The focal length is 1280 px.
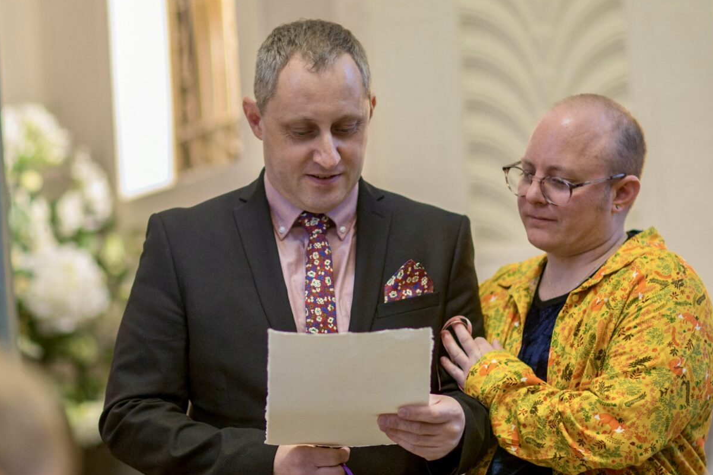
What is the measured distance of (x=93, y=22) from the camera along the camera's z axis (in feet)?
20.3

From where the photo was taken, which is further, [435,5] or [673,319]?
[435,5]

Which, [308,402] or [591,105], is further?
[591,105]

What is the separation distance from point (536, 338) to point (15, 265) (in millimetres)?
2922

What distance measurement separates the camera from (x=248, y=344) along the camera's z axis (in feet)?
8.21

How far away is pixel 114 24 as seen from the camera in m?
6.17

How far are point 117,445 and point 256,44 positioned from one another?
8.36ft

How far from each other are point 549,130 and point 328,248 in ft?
1.65

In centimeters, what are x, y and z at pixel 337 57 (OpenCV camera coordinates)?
(-4, -36, 255)

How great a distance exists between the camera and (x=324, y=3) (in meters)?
4.49

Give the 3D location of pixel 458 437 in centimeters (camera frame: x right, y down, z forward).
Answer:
(18, 36, 233)

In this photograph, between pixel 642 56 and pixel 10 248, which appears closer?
pixel 10 248

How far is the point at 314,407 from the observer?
2.13 meters

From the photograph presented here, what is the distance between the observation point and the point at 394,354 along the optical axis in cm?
212

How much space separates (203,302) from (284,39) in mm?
552

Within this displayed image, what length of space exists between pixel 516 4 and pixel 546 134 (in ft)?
6.98

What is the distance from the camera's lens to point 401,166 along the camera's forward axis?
14.3 feet

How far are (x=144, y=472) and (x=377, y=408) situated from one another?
0.50 metres

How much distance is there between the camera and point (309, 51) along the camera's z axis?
254 centimetres

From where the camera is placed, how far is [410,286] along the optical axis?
2.59 metres

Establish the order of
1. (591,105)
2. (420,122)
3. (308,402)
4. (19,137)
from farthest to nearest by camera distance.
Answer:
(19,137)
(420,122)
(591,105)
(308,402)

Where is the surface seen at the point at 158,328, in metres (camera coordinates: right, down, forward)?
(-0.39, 0.18, 2.52)

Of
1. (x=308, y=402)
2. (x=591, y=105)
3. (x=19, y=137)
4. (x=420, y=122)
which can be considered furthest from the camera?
(x=19, y=137)
